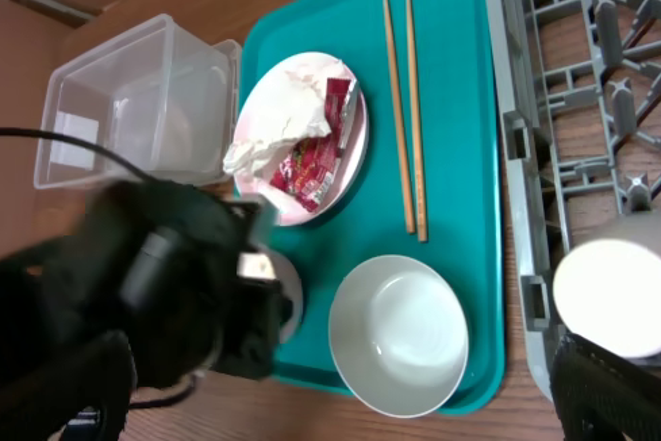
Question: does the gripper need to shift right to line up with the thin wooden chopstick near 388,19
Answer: Yes

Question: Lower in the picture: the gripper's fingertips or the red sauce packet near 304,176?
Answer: In the picture, the gripper's fingertips appear lower than the red sauce packet near 304,176.

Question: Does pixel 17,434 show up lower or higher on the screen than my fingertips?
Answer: In the photo, pixel 17,434 appears lower than the fingertips.

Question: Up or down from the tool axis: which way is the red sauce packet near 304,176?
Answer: Move down.

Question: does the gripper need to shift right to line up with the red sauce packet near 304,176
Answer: No

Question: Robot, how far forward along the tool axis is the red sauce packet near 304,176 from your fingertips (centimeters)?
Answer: 33.9 centimeters ahead.

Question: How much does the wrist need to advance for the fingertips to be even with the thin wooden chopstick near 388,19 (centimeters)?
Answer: The thin wooden chopstick near 388,19: 39.4 centimeters.

